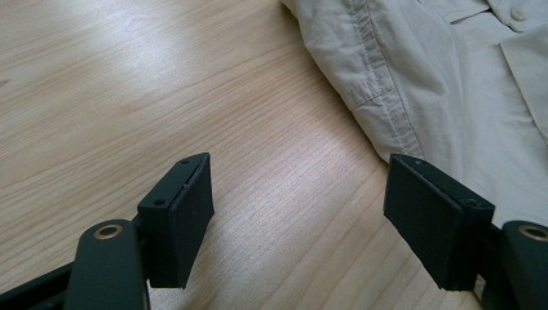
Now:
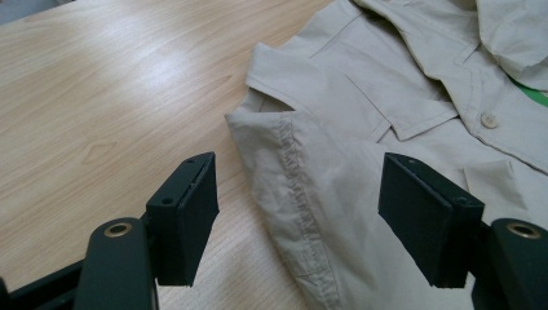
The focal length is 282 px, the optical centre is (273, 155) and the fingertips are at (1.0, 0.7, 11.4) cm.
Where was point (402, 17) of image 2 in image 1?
out of view
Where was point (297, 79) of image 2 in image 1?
out of view
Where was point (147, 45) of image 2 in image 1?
out of view
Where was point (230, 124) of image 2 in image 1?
out of view
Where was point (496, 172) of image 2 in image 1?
[535, 35]
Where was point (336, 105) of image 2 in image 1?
out of view
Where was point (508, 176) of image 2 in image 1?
[547, 35]
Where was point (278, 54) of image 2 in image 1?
out of view
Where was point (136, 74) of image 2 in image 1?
out of view
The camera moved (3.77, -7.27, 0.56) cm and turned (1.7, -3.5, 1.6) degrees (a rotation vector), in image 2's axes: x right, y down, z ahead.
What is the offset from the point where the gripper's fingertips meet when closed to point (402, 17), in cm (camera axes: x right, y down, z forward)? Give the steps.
In image 1: out of view, so can't triangulate
Depth by eye: about 22.6 cm
Right of the camera: about 10.4 cm
Down from the camera: about -11.2 cm
From the fingertips = (right, down, depth) - fingertips = (10.4, -11.2, 22.6) - (1.0, 0.7, 11.4) = (9.4, -11.9, 11.2) cm
Would the fingertips close on that exact spot? no
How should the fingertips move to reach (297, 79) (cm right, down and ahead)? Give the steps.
In image 1: out of view, so can't triangulate
Depth by eye: about 17.4 cm
Right of the camera = (x - centre x) * depth / focal length = (297 - 273) * 17.4 / 282 = 1.5 cm
Down from the camera = (y - centre y) * depth / focal length = (79 - 155) * 17.4 / 282 = -4.7 cm
From the fingertips = (right, down, depth) - fingertips = (1.5, -4.7, 17.4) - (1.0, 0.7, 11.4) = (0.5, -5.4, 6.0) cm
Would the fingertips close on that exact spot? no
